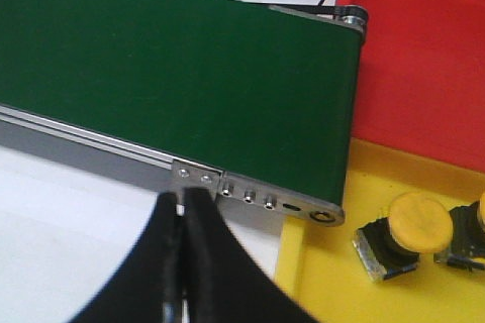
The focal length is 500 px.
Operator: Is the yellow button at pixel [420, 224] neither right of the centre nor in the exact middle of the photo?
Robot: no
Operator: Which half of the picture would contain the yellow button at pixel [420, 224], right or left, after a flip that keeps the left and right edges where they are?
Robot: right
